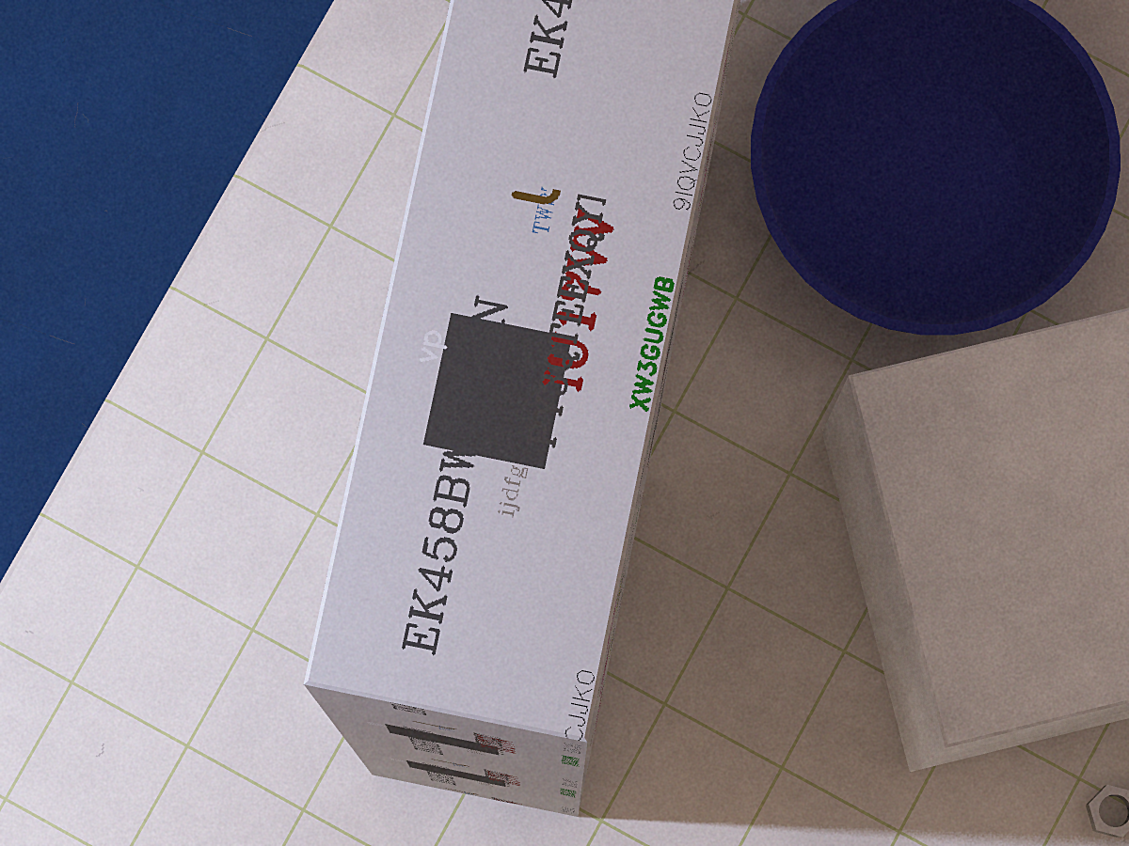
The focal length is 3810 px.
**distance camera the nut at 1095,814
(Unit: centimetres)**
103.8 cm

**For this image, determine the depth of the box at 518,391. (Unit: centimetres)**
76.6 cm

**What is the true 3D distance from the box at 518,391 to the bowl at 935,160 in centimetres?**
33.1 cm

**How much is the distance from the nut at 1095,814 to the spot at 1035,242 in centimetres?**
15.9 cm

**Work out how far the bowl at 935,160 is from the camera's viewpoint. (Unit: centimetres)**
106.9 cm

**What depth does the camera see the spot at 856,431 at in centimetres?**
97.7 cm

**depth of the spot at 1035,242
(Unit: centimetres)**
105.8 cm

**What's the depth to the spot at 277,630 in centimetres?**
105.2 cm

